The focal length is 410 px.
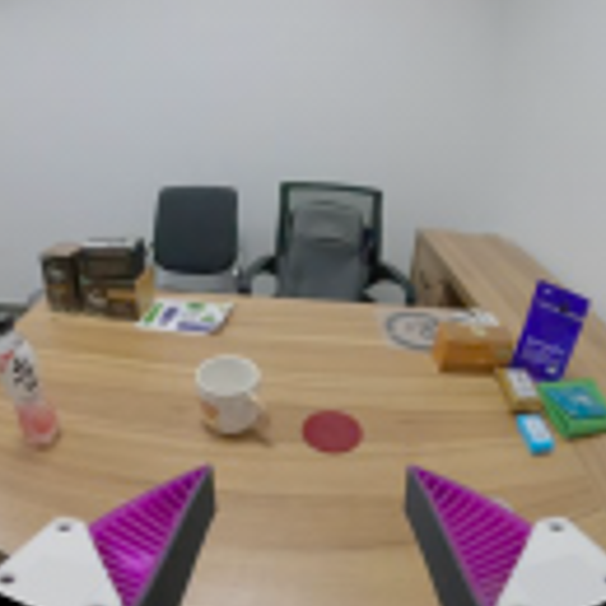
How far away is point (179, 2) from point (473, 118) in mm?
1559

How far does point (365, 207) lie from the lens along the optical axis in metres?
1.640

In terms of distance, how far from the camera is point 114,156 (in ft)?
5.988

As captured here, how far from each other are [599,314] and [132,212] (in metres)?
2.106

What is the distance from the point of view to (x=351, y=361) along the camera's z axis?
2.517 ft

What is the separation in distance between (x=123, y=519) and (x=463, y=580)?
3.89 inches

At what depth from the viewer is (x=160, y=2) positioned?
1.484 meters

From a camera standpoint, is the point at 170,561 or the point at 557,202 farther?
the point at 557,202

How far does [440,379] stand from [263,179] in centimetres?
146.7

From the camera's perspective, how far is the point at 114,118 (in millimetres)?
1742

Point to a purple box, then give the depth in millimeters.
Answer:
(552, 328), 697 millimeters

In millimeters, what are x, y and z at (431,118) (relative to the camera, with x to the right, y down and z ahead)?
(612, -898, 1765)

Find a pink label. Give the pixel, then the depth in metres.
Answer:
[34,393], 0.463 metres

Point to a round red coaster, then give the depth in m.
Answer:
[337,421], 0.611 m

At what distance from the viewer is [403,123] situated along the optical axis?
70.15 inches

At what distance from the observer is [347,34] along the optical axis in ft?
5.244

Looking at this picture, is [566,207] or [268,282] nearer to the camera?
[566,207]

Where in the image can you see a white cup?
(230, 393)

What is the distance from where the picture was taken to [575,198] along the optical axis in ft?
3.899

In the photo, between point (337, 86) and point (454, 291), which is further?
point (337, 86)

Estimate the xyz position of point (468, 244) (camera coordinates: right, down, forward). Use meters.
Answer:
(0.666, -0.241, 1.545)

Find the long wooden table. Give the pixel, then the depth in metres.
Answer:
(305, 501), 0.474 metres
